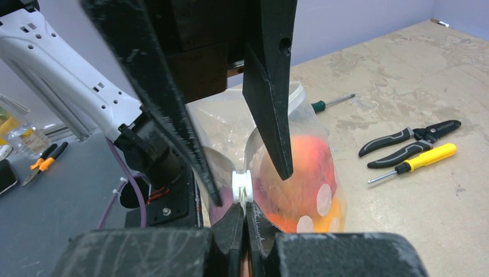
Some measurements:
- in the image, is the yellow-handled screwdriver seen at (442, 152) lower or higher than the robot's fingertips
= Higher
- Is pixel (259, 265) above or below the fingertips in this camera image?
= Below
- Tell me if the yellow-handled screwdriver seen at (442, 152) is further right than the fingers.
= Yes
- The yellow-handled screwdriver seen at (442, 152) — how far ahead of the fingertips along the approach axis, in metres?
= 0.178
